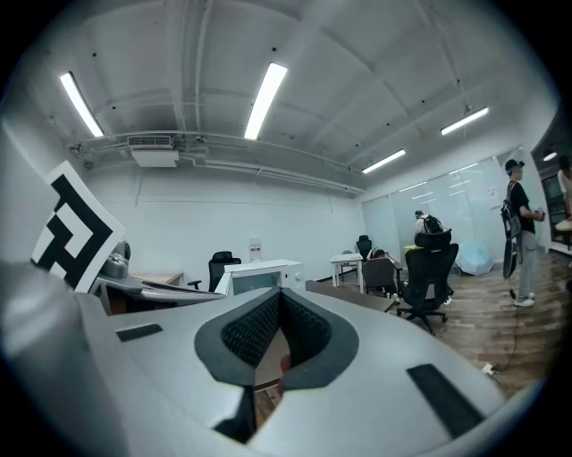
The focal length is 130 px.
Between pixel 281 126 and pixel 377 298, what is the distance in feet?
11.28

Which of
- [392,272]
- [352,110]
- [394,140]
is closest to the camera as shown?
[392,272]

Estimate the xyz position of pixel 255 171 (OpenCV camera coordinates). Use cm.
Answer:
(-62.2, -113.1, 275.4)

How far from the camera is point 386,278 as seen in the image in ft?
4.99

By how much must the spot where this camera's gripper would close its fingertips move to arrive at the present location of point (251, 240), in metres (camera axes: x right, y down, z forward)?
(-0.667, 0.275, 2.629)

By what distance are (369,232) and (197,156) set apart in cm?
525.4

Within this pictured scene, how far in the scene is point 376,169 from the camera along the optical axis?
12.664 ft

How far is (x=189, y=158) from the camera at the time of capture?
210.6 cm

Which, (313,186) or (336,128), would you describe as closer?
(336,128)

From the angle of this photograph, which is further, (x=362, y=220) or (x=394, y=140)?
(x=362, y=220)

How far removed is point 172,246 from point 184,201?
0.95 metres

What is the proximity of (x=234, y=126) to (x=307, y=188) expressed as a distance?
8.061 ft

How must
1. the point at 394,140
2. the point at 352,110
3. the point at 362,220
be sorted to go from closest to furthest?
the point at 352,110 → the point at 394,140 → the point at 362,220

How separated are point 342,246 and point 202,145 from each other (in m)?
4.42

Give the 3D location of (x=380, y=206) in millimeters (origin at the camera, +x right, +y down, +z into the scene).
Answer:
(3115, -586, 3848)

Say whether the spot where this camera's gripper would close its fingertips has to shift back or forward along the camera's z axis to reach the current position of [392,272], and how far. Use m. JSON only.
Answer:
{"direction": "forward", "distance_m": 1.373}

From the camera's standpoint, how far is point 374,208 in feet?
13.21

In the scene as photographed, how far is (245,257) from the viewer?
2.74 metres

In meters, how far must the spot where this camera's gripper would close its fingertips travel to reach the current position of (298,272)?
0.71

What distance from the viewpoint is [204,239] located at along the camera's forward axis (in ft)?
8.11

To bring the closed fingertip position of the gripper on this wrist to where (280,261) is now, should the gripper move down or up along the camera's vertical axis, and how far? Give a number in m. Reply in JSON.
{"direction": "down", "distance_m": 0.208}

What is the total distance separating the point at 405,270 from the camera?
2878mm

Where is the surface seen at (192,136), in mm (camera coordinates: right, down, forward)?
(-1799, -1742, 2078)

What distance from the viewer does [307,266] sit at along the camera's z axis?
3.34 metres

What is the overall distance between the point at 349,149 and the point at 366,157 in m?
0.72

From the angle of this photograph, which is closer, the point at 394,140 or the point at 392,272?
the point at 392,272

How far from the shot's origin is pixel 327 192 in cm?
413.2
